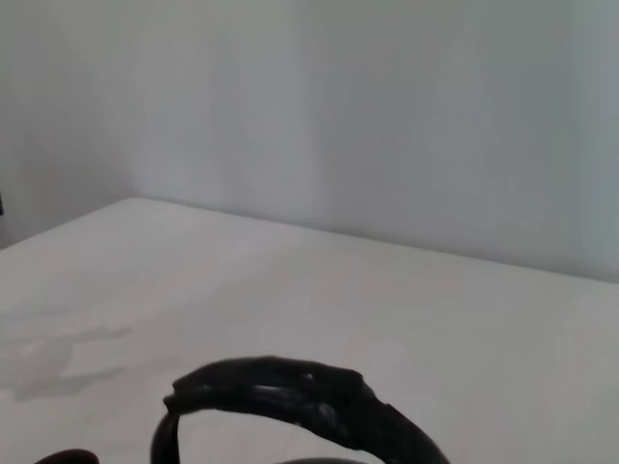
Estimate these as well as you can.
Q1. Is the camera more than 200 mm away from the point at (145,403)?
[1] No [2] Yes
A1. 2

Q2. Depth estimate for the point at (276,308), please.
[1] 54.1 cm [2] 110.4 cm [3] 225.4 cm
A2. 1

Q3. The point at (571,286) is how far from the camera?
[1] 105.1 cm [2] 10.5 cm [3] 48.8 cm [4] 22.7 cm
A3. 3

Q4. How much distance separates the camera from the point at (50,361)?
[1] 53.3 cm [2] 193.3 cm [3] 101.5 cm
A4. 1

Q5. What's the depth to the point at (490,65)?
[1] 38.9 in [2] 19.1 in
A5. 2

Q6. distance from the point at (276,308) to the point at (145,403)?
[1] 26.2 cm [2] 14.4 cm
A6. 2

